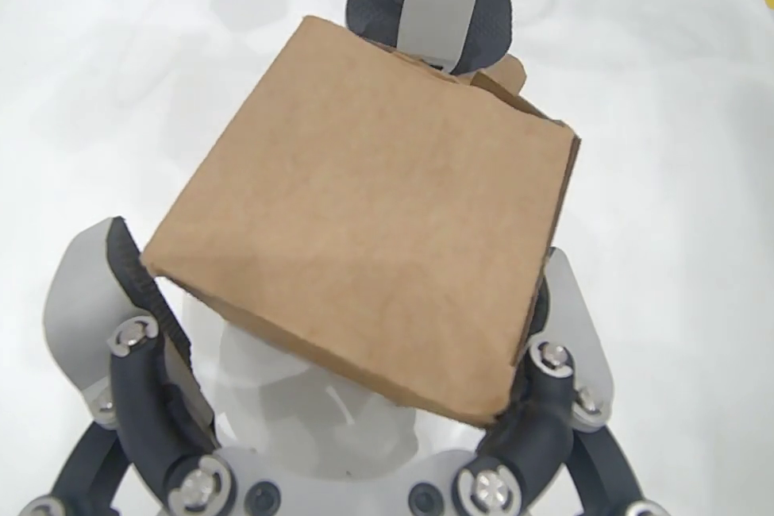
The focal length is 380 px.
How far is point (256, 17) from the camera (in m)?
0.21
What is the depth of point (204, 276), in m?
0.08
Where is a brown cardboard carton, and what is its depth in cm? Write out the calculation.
Position in the image: (369, 217)
Edge pixels: (204, 160), (545, 256)
Apparent size = sqrt((545 - 204)^2 + (256 - 160)^2) = 354 px
Actual size: about 8.2 cm
Depth = focal length * actual size / apparent size = 380 * 8.2 / 354 = 8.8 cm
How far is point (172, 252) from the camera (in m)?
0.08
